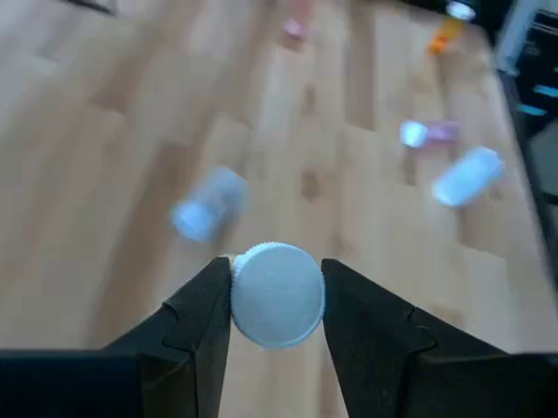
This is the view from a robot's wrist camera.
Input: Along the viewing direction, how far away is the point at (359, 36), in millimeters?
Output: roughly 534 millimeters
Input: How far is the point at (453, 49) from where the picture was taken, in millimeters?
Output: roughly 577 millimeters
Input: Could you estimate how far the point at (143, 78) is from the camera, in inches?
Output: roughly 15.4 inches
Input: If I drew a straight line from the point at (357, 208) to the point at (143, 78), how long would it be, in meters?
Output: roughly 0.261 meters
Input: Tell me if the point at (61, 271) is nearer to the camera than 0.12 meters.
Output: no
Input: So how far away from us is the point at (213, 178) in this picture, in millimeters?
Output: roughly 349 millimeters
